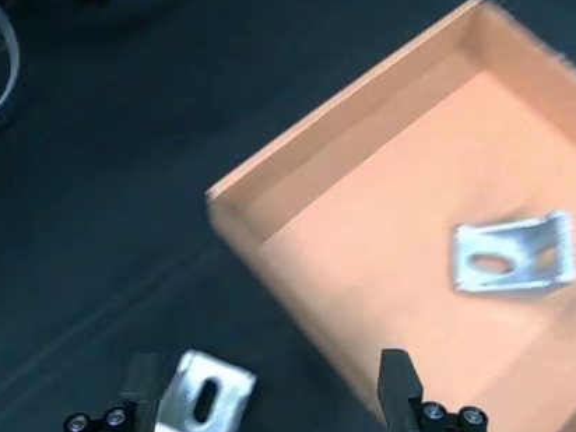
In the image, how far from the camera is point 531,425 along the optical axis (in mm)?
277

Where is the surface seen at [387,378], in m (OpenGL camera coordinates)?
(0.027, -0.044, -0.159)

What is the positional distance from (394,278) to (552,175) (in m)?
0.117

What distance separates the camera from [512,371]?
0.286m

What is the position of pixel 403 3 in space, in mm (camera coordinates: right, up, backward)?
(77, 144, -372)

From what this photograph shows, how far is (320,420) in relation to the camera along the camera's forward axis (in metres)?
0.268

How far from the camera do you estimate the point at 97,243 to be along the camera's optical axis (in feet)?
0.936

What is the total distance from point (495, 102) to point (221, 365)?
0.743 feet

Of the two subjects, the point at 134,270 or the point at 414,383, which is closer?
the point at 414,383

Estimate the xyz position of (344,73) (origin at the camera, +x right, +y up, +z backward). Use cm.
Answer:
(3.5, 9.0, -34.6)

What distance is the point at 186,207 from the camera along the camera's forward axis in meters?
0.299

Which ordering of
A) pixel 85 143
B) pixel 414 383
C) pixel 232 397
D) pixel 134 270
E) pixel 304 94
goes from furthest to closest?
pixel 304 94 → pixel 85 143 → pixel 134 270 → pixel 232 397 → pixel 414 383

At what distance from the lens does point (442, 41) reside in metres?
0.330

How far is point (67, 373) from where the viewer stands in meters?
0.261

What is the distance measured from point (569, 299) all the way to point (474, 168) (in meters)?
0.083

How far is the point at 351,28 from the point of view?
0.359 metres

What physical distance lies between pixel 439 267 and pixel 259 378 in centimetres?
11.0

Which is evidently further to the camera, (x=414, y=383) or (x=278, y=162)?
(x=278, y=162)

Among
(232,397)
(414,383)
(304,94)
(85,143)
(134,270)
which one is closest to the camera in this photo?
(414,383)

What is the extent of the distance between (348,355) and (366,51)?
200 millimetres

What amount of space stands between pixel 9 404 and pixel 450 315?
0.220 m

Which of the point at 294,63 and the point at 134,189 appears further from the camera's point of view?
the point at 294,63

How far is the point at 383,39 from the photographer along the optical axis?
35.9 centimetres
